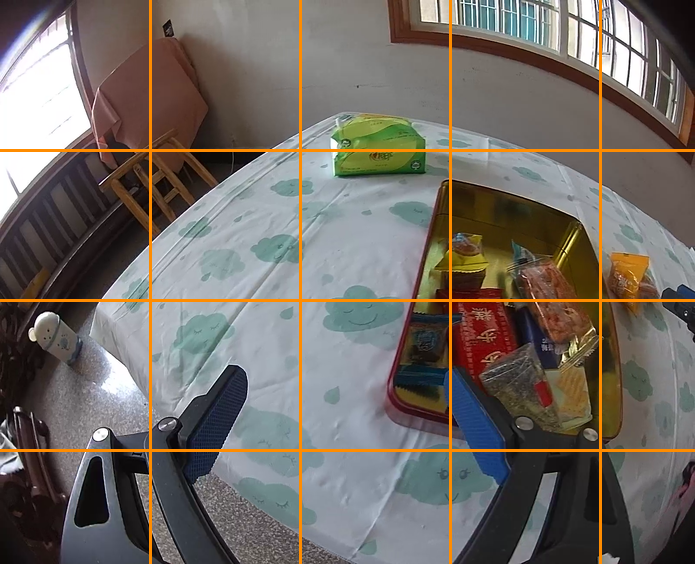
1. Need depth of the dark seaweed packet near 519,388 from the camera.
12.6 centimetres.
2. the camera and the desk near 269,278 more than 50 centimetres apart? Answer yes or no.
No.
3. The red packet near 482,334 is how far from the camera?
18.2 centimetres.
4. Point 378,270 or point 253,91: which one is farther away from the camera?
Point 253,91.
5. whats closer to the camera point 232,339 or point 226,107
Point 232,339.
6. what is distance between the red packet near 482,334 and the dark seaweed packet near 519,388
6.1 centimetres.
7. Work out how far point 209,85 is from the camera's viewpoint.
135.3 centimetres.
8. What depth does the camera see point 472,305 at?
19.8 centimetres.
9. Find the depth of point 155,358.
20.9 centimetres.
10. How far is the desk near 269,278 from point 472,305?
18.8 centimetres.
